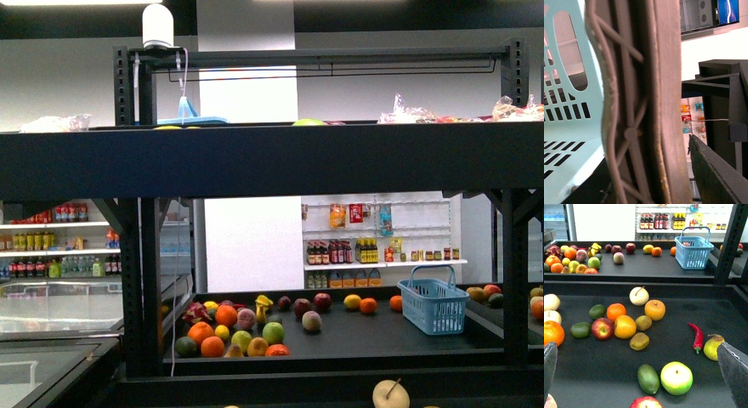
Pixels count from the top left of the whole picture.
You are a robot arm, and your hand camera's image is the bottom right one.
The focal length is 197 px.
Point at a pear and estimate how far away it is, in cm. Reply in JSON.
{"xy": [714, 347], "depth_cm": 61.2}
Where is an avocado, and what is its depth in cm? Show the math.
Location: (648, 378)
Endpoints: (641, 365), (655, 393)
Size in pixels = √((655 - 641)² + (393 - 365)²) = 31 px
Actual size ≈ 8.2 cm
Depth = focal length · actual size / size in pixels = 197 · 8.2 / 31 = 52.1 cm
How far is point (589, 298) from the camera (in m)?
0.994
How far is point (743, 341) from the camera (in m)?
0.718
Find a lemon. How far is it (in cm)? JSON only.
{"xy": [648, 248], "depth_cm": 172.2}
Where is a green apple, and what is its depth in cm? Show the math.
Location: (676, 378)
Endpoints: (676, 361), (676, 395)
Size in pixels = 395 - 361 = 34 px
Actual size ≈ 8.5 cm
Depth = focal length · actual size / size in pixels = 197 · 8.5 / 34 = 49.2 cm
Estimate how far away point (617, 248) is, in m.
1.676
